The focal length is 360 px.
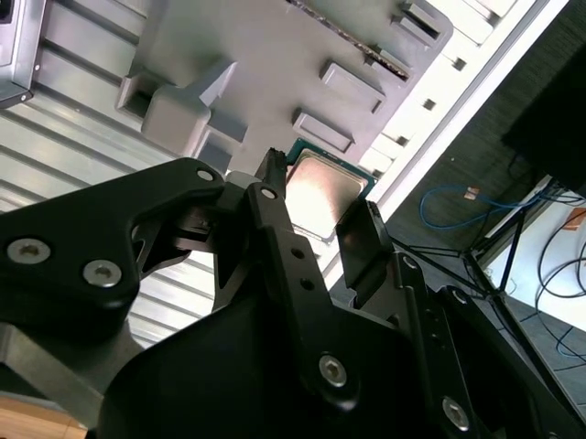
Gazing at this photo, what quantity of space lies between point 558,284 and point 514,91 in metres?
0.80

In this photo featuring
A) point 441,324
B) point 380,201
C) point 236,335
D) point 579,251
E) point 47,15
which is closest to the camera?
point 236,335

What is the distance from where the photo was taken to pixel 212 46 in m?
0.30

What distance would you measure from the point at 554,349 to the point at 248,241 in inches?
88.97

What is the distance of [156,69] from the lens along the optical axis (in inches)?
12.06

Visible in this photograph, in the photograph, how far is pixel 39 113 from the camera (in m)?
0.33

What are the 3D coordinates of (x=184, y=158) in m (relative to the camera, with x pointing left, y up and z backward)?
(0.033, 0.018, -0.110)

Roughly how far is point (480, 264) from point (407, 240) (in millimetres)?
278

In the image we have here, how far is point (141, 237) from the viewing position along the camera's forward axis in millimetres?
88

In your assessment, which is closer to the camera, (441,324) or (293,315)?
(293,315)

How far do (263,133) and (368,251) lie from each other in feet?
0.75

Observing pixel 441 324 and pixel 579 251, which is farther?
pixel 579 251

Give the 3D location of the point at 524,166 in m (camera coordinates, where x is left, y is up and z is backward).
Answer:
(-0.828, 0.181, -1.281)

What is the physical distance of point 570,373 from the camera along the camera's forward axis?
190.4 cm

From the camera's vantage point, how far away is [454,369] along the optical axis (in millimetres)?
78

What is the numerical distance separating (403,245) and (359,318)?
133.2cm

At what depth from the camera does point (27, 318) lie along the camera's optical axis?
60 mm

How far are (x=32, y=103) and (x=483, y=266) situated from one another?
1430 millimetres

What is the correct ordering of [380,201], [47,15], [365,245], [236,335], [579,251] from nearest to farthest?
[236,335]
[365,245]
[47,15]
[380,201]
[579,251]

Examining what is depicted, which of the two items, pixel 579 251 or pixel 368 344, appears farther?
pixel 579 251

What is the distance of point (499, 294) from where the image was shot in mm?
1116

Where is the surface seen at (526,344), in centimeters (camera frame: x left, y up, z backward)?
(-66.5, -36.0, -101.5)

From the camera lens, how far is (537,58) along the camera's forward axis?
1087 millimetres
